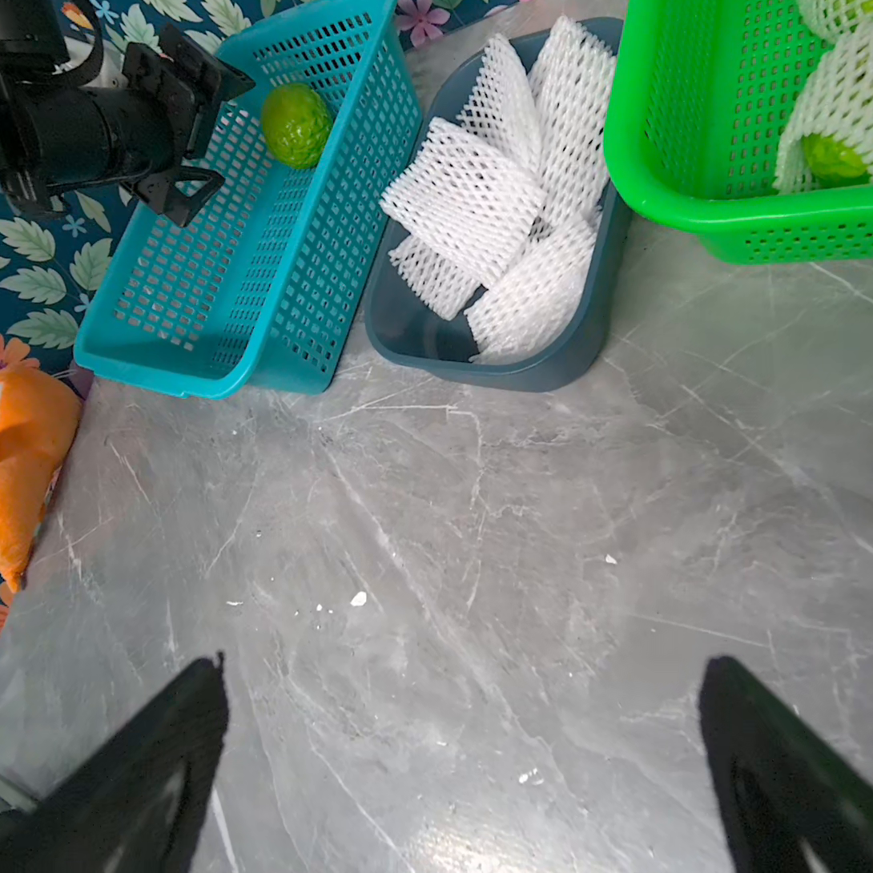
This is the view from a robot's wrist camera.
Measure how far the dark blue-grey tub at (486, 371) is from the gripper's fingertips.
22.2 centimetres
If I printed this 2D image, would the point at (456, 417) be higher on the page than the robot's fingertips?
yes
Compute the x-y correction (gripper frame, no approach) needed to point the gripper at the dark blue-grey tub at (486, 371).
2.0 centimetres right; 4.5 centimetres down
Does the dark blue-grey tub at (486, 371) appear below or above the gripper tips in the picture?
above
